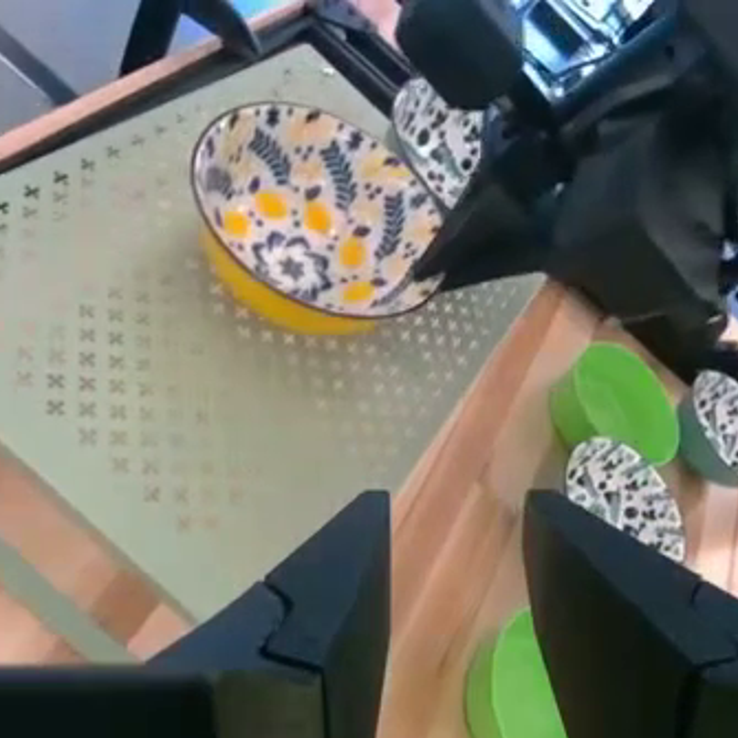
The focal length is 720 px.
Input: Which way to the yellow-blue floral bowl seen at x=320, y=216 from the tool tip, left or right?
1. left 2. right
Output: 1
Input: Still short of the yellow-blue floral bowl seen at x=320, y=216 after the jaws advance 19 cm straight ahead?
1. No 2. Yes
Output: 2
